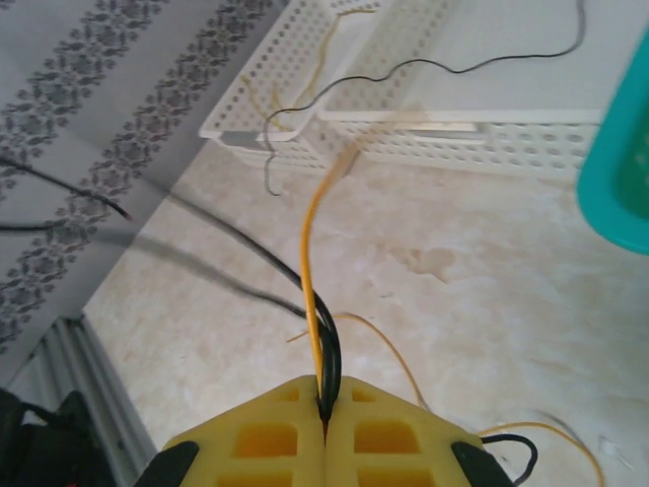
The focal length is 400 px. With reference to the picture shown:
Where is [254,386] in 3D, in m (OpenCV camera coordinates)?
(-0.063, 0.124, 0.356)

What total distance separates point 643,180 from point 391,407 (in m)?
0.178

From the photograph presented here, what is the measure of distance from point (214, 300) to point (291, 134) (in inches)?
8.15

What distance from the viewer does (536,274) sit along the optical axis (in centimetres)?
26.6

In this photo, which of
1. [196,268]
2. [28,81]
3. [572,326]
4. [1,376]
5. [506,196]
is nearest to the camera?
[572,326]

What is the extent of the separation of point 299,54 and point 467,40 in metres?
0.253

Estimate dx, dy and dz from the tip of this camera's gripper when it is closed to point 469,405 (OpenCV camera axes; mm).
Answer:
(90, 64, 156)

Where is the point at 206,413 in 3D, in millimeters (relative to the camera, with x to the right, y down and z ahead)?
(-111, 155, 372)

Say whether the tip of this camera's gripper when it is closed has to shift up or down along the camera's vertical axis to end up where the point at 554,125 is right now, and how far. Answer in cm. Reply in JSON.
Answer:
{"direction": "up", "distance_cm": 10.8}

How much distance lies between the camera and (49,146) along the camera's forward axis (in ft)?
1.990

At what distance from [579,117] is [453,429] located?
0.694ft

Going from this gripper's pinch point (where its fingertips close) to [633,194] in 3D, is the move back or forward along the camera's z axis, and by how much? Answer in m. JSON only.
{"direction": "forward", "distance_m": 0.076}

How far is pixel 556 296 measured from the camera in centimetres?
25.2

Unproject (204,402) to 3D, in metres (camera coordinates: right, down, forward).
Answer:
(-0.116, 0.148, 0.381)

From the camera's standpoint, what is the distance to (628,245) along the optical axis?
0.149 m

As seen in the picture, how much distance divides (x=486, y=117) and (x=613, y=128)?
0.085 metres

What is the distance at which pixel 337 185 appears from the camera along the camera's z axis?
0.433m

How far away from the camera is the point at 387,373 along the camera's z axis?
0.291 meters

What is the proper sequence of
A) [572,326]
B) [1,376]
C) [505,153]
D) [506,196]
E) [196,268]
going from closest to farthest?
[572,326], [505,153], [506,196], [196,268], [1,376]

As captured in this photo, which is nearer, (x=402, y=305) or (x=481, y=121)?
(x=481, y=121)

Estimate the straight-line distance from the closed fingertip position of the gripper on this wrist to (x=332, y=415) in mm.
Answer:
21

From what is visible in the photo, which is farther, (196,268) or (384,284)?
(196,268)

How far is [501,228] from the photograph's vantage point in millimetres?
297

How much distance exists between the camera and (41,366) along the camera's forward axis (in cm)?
62.2

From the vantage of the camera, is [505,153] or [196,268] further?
[196,268]

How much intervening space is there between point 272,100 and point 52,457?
1.627 ft

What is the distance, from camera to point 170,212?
634 millimetres
